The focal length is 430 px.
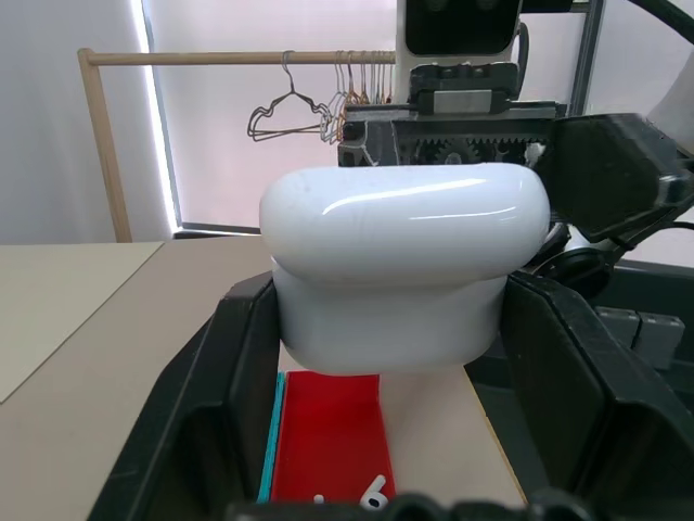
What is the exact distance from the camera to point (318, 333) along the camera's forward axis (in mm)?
90

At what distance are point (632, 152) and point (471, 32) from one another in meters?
0.072

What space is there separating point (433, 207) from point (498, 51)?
10.1cm

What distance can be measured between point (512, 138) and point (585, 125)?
2.5cm

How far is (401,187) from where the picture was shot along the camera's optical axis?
2.93 inches

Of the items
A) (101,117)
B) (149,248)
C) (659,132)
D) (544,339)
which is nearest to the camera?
(544,339)

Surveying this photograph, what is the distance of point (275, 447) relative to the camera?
27.6 centimetres

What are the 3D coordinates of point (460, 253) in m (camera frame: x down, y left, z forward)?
(-0.001, -0.020, 0.074)

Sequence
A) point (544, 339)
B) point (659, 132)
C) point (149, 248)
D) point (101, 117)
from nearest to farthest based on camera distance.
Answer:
point (544, 339)
point (659, 132)
point (149, 248)
point (101, 117)

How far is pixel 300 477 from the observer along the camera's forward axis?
26.1 centimetres

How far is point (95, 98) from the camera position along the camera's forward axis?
92.2 cm

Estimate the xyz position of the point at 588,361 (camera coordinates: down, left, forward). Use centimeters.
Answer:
(1.5, -3.6, 6.3)

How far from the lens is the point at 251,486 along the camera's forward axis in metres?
0.070

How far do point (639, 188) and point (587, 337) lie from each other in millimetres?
47

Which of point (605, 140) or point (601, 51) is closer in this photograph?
point (605, 140)

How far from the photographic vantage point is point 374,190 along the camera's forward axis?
0.075m

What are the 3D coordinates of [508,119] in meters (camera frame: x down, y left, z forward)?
(-0.046, -0.052, 0.137)

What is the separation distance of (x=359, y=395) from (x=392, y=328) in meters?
0.253

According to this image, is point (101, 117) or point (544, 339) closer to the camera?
point (544, 339)

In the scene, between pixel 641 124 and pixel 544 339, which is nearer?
pixel 544 339

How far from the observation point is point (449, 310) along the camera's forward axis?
0.293 ft

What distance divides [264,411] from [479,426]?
10.08 inches

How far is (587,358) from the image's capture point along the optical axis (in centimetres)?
6.3
